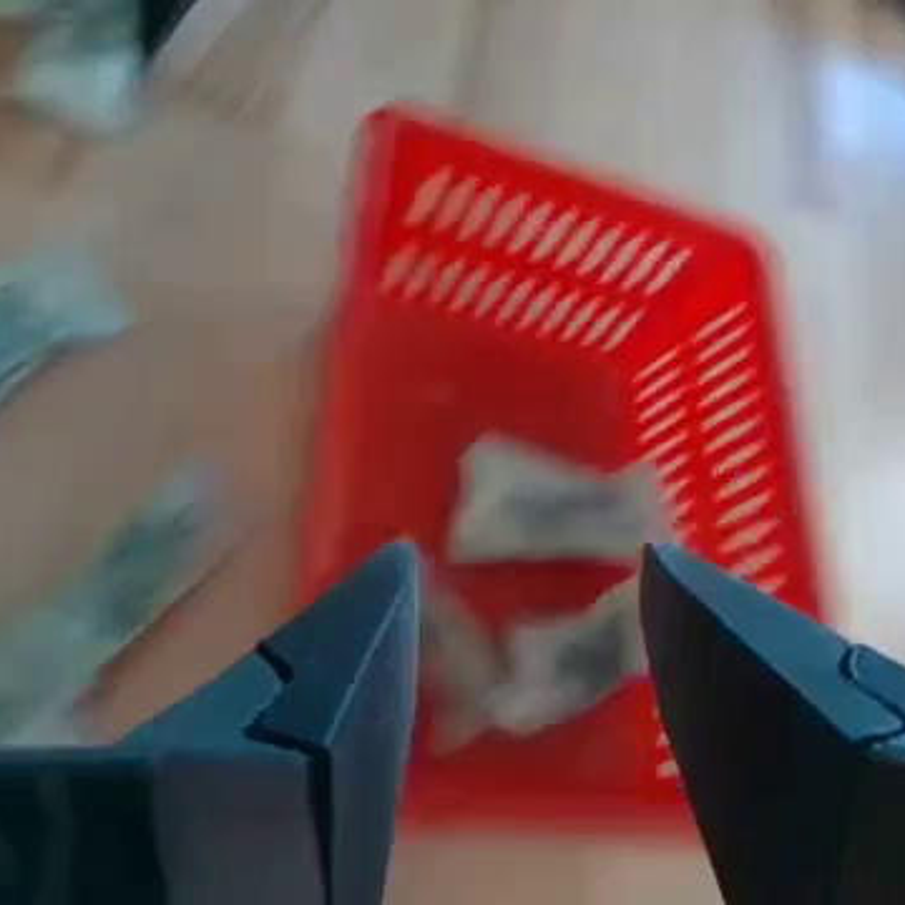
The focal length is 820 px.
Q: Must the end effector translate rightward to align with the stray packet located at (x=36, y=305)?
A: No
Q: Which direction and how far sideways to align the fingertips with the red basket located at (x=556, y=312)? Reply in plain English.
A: My estimate is 0.5 inches to the right.
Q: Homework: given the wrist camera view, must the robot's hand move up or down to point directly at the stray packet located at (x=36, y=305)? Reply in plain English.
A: That's a move up.
